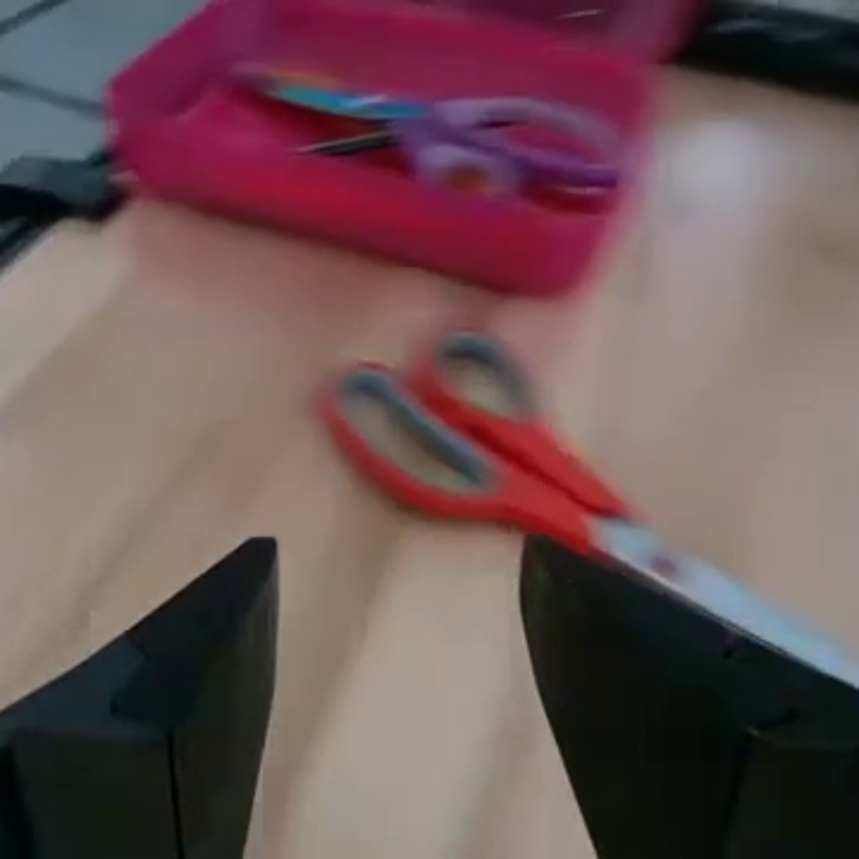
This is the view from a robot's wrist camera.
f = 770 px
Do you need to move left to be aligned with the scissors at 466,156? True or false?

False

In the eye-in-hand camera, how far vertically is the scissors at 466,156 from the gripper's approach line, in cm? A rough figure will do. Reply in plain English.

Move 5 cm up.

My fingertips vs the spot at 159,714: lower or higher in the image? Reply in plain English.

In the image, the fingertips appear higher than the spot at 159,714.

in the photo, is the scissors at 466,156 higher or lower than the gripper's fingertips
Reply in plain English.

The scissors at 466,156 is higher in the photo.

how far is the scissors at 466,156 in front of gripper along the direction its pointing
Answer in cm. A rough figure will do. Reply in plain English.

I'd say 24 cm.

